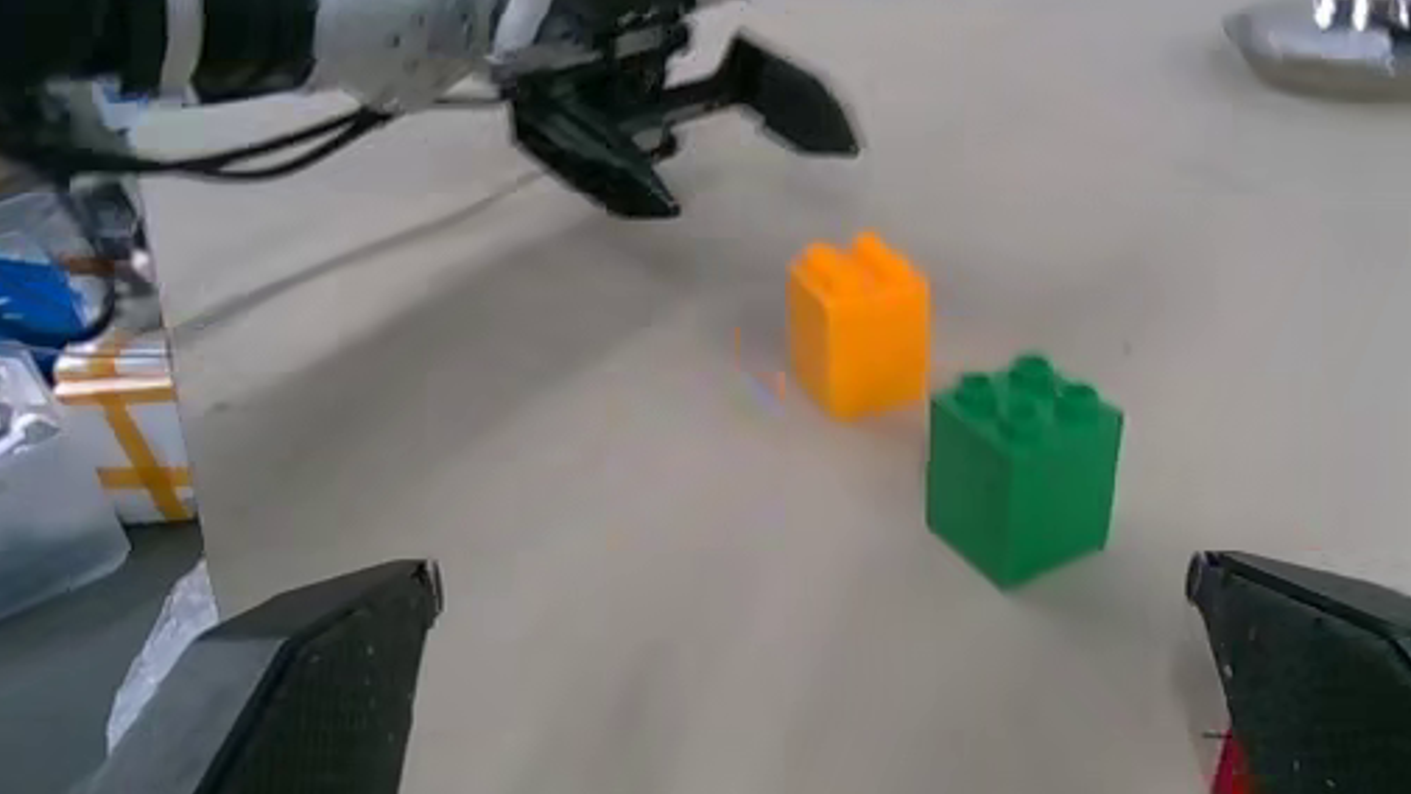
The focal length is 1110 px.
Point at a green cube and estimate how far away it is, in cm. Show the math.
Pixel: (1024, 443)
Opposite edges: (1018, 583), (1030, 357)
Size in pixels = √((1030 - 1018)² + (583 - 357)²) = 226 px
Physical size ≈ 5.2 cm
Distance from the camera = focal length × physical size / size in pixels = 1110 × 5.2 / 226 = 25.5 cm
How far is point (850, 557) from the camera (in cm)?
27.0
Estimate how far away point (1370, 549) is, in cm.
25.6
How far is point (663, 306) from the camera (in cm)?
38.3
